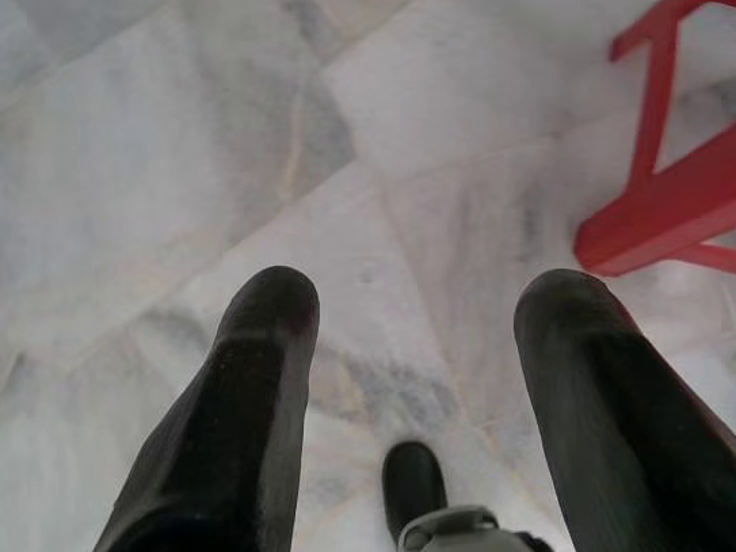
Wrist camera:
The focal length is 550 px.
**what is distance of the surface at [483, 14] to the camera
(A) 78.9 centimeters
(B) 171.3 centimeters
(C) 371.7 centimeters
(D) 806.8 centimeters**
A

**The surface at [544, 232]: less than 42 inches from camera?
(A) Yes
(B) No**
A

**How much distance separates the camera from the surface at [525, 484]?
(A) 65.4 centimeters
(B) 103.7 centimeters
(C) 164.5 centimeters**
A

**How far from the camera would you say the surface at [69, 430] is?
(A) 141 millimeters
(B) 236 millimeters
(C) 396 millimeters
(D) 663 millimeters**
D

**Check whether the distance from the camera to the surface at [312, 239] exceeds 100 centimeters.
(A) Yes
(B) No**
B

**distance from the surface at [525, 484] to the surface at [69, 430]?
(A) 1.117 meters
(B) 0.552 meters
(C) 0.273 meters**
B

